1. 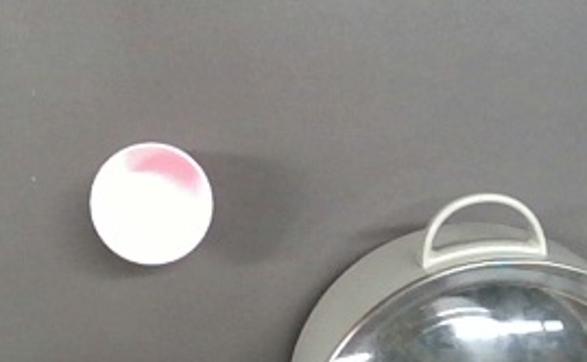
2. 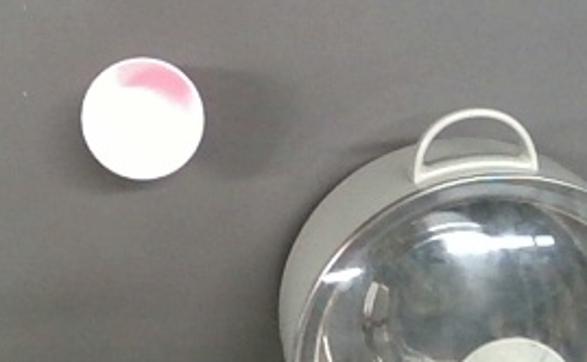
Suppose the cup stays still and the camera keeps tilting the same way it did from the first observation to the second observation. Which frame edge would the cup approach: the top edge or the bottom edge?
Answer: the top edge
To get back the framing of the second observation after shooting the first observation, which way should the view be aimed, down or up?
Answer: down
